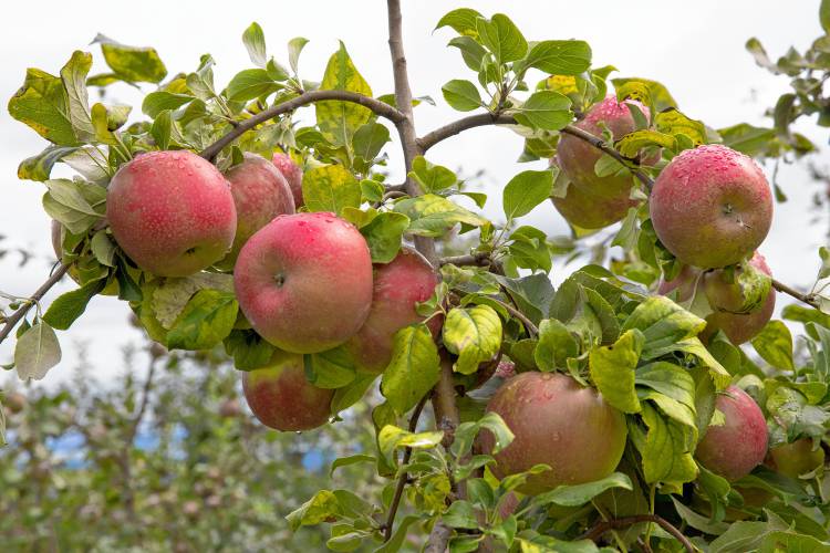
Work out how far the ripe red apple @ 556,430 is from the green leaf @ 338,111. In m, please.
Best guess: 0.282 meters.
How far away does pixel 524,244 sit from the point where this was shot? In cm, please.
Around 88.1 centimeters.
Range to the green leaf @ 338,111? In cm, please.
94.6 centimeters, roughly.
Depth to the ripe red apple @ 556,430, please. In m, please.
0.798 meters.
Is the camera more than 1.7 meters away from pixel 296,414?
no
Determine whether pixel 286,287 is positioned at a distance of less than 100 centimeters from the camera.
yes
